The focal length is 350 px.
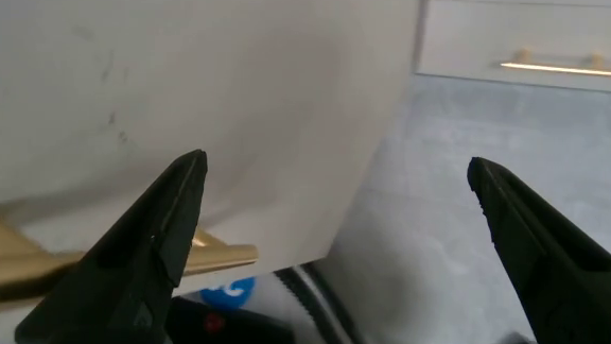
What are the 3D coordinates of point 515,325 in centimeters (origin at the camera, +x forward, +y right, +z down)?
(65.3, 40.2, 29.5)

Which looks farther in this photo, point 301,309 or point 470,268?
point 470,268

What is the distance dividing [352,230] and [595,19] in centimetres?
53.3

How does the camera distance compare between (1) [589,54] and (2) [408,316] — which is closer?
(1) [589,54]

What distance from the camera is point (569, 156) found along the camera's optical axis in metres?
0.670

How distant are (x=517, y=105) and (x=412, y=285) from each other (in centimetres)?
42.9

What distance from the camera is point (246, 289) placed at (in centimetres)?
54.4

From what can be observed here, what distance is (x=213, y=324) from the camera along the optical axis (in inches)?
21.26

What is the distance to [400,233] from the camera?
0.734 metres

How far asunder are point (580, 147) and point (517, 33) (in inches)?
12.21

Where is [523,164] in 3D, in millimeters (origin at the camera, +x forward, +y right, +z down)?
(690, 440, -16)

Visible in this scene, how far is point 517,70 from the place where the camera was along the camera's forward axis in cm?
61.6

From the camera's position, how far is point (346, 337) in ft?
1.664

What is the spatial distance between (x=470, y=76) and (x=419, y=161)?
0.195 meters

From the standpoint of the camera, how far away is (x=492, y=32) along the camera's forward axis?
527 mm

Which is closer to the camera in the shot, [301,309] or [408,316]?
[301,309]

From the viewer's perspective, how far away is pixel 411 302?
2.332 feet

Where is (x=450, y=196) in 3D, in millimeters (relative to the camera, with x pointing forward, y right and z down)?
(719, 302, 52)

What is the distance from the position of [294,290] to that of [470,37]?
481mm

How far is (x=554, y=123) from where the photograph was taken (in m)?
0.684

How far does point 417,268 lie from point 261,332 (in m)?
0.355
